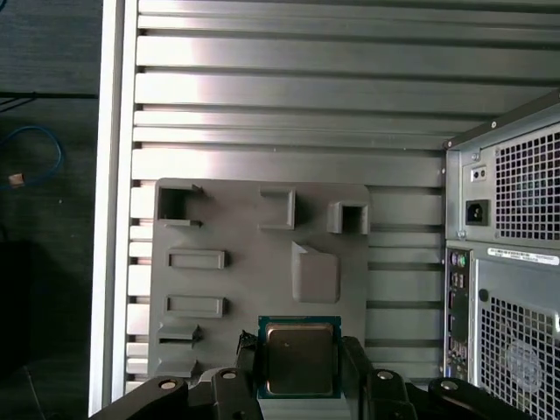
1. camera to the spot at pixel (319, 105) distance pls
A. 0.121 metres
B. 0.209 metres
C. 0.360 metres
C. 0.360 metres
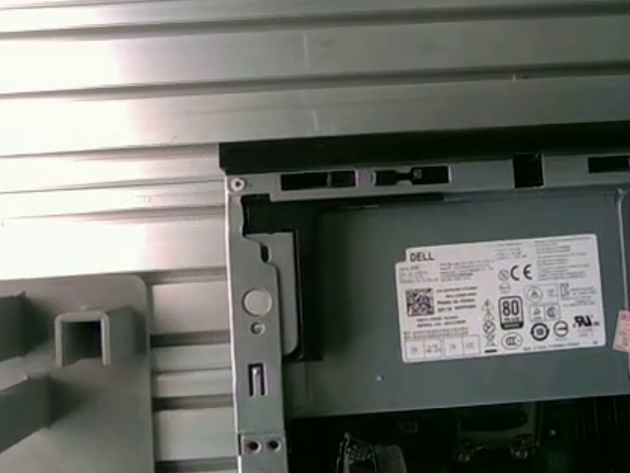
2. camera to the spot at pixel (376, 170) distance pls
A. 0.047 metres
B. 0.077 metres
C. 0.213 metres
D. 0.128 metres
C. 0.213 metres
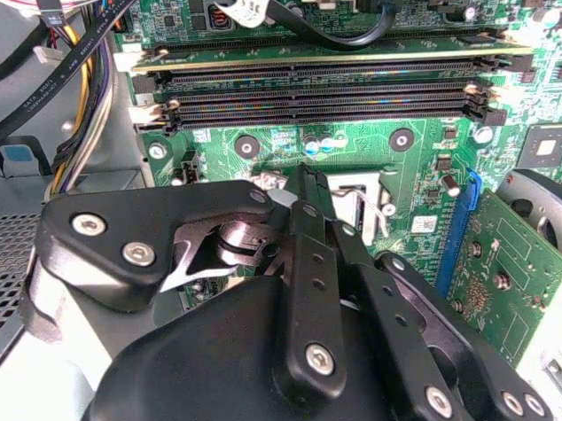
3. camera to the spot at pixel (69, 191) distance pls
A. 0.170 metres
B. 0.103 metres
A. 0.170 metres
